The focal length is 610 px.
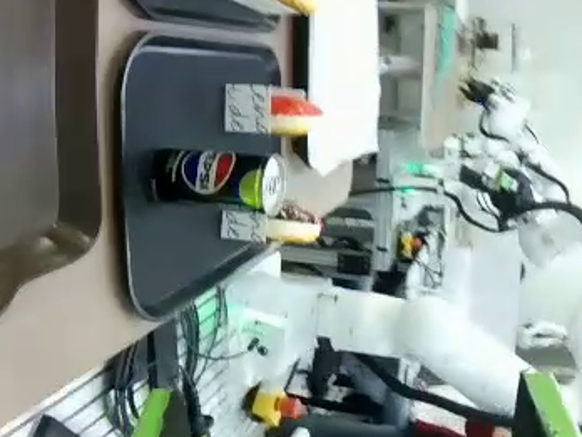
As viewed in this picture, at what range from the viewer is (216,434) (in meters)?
1.062

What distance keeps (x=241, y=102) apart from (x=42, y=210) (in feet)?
0.954

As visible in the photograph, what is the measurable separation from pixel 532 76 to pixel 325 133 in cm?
370.9

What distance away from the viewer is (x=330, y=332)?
3.673 ft

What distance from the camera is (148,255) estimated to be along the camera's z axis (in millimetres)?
542

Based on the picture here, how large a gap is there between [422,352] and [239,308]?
1.098 feet

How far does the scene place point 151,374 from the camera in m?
0.826

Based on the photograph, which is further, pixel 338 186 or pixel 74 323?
pixel 338 186

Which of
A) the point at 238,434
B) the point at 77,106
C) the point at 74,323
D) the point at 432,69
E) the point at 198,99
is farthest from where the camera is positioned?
the point at 432,69

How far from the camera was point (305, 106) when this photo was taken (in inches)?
26.35

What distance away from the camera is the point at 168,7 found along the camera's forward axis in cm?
52.4

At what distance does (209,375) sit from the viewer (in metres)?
1.016

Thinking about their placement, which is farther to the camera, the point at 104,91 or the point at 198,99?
the point at 198,99

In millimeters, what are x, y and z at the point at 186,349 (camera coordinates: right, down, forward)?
(-164, 205, 930)

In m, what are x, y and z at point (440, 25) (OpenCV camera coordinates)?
(0.677, -0.871, 2.601)

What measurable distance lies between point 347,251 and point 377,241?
8.78 inches

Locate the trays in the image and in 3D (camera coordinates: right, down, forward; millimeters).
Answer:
(168, 106), at (-114, -103, 548)

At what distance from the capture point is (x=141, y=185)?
0.521 meters
